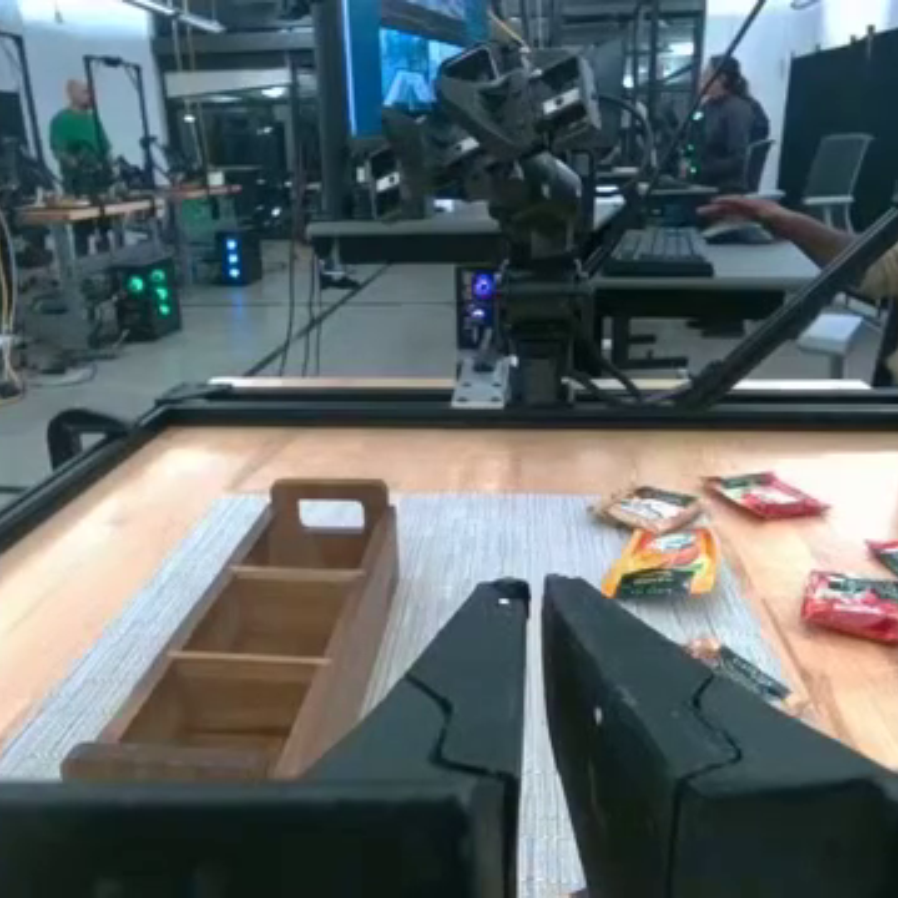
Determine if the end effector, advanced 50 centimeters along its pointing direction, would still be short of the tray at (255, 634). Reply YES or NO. NO
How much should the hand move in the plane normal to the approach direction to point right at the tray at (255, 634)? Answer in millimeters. Left: 107 millimeters / down: 165 millimeters
